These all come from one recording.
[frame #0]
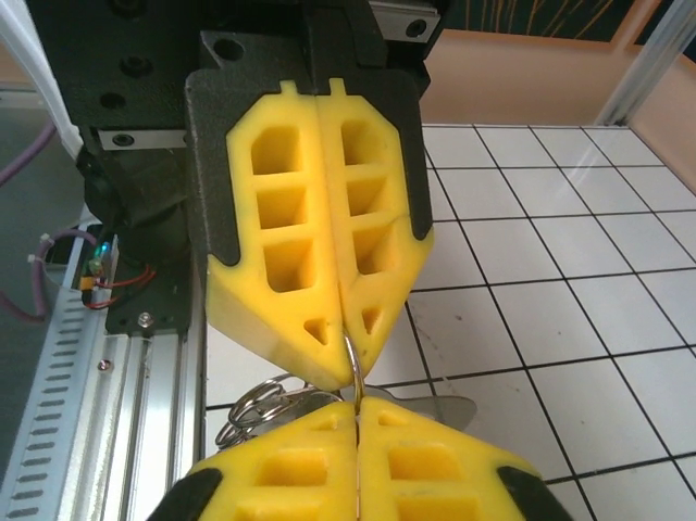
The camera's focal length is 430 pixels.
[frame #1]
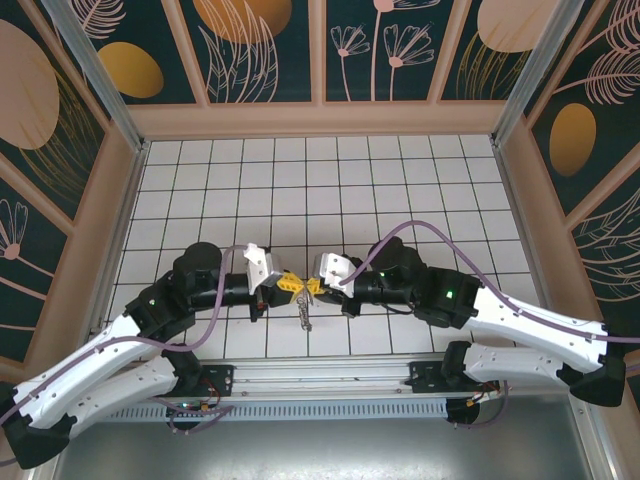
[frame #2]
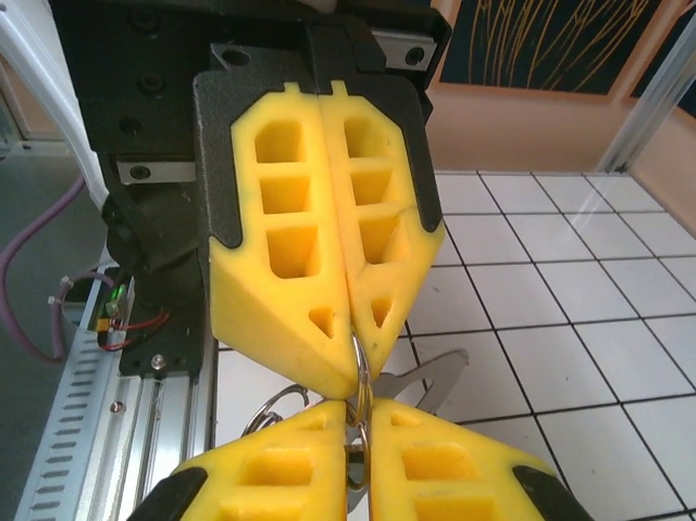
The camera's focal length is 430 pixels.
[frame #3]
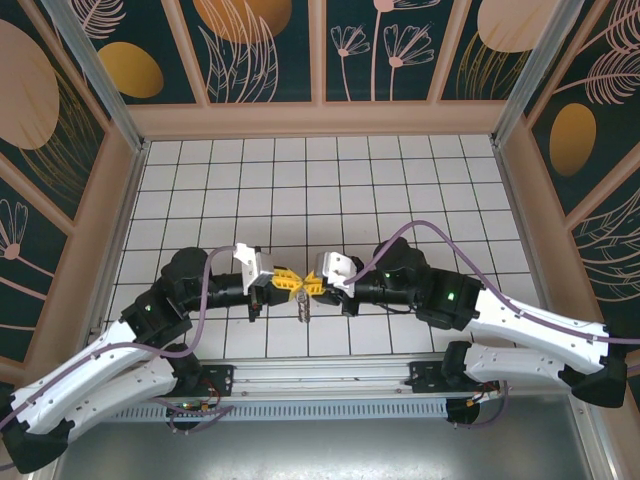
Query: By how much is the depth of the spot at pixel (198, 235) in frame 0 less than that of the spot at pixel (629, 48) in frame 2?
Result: 58.7cm
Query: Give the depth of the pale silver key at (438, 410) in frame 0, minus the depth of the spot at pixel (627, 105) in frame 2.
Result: -37.2cm
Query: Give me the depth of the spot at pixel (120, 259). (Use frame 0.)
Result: 41.5cm
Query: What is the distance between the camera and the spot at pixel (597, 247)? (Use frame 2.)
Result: 61.0cm
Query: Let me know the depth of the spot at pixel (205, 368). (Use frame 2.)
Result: 40.3cm
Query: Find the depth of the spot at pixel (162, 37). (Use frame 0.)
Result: 9.3cm
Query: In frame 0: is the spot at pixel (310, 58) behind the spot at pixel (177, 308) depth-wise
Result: No
